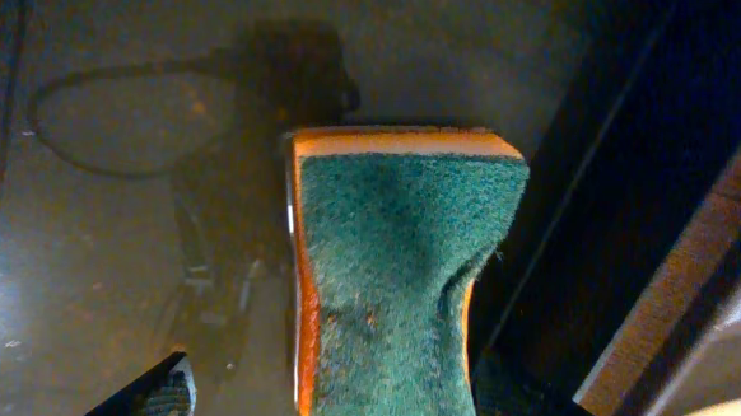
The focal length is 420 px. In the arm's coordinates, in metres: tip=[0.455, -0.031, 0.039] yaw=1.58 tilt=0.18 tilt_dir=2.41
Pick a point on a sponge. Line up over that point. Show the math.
Sponge: pixel (395, 277)
Spot straight below the gripper: (328, 336)
Error right in the picture ≈ 0.017 m
Error up in the picture ≈ 0.017 m
Picture right, in the arm's axes = (cos(yaw), sin(yaw)) = (cos(1.58), sin(1.58)) = (-0.009, 1.000)
Picture up, in the arm's axes = (-sin(yaw), cos(yaw)) = (-1.000, -0.009)
Move = error right × picture right + error up × picture up = 0.017 × (-0.009, 1.000) + 0.017 × (-1.000, -0.009) = (-0.017, 0.017) m
Target = tip + move = (0.455, -0.031) + (-0.017, 0.017) = (0.438, -0.014) m
Distance to move = √((-0.017)² + 0.017²) = 0.024 m
Lined up before the move (within 0.02 m)? 0.024 ≥ 0.02, so no
